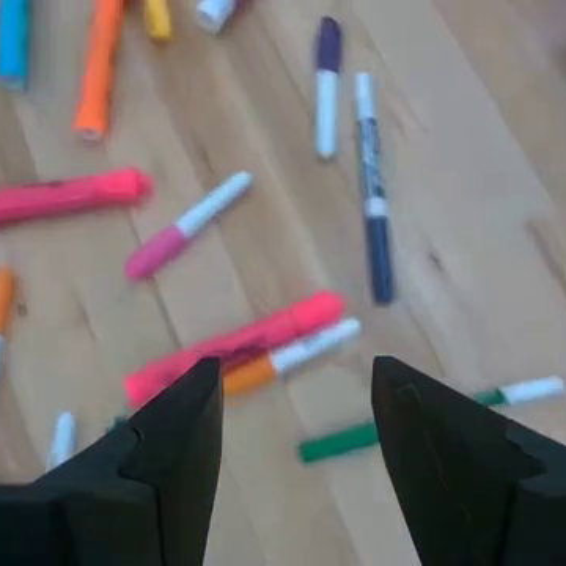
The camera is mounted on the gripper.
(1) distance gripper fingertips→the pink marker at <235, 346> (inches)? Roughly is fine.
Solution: 6 in
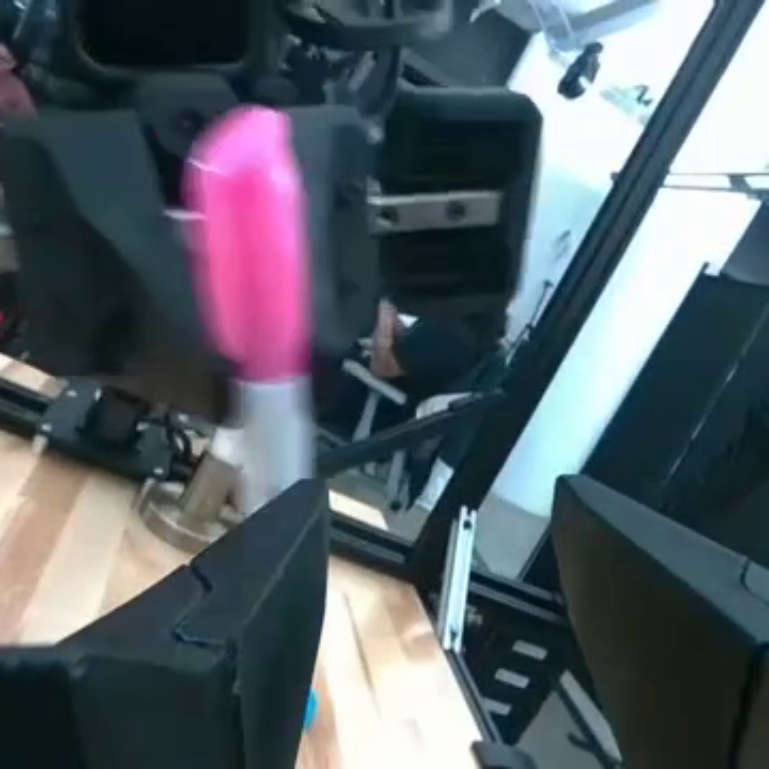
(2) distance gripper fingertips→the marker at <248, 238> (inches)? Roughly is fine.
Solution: 2 in
